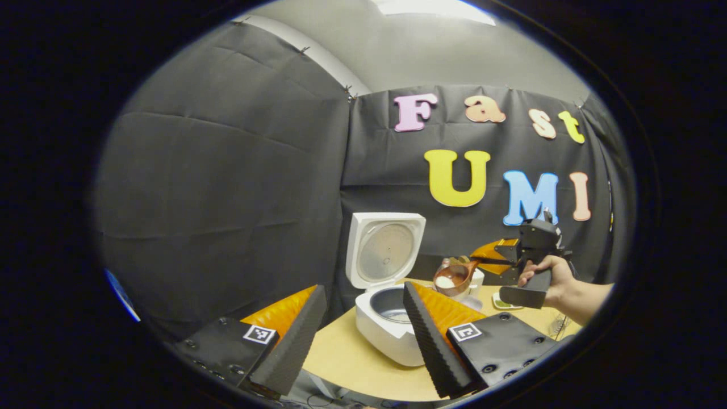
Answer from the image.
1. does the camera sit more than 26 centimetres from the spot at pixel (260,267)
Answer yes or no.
Yes.
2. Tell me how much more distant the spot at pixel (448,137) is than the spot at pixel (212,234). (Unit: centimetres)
48.7
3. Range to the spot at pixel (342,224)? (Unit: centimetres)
118.8
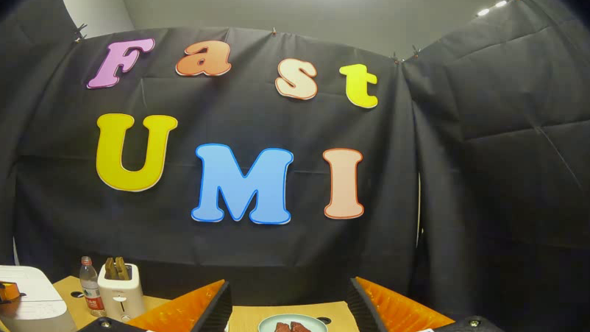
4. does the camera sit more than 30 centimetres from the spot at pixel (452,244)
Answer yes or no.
Yes.
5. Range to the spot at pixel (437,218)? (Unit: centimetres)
82.4
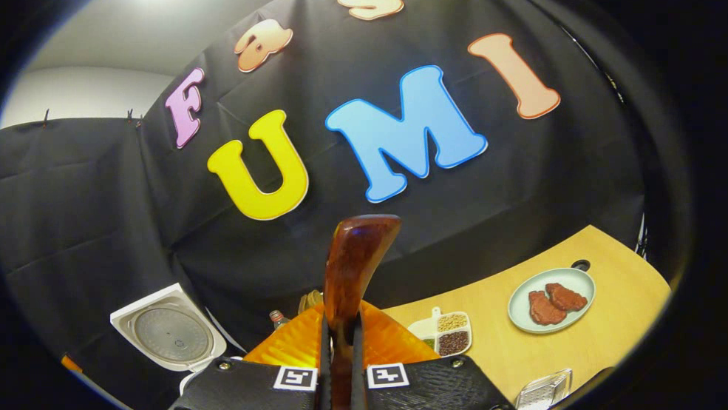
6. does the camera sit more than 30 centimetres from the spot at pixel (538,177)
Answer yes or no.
Yes.
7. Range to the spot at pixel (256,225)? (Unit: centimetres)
68.8
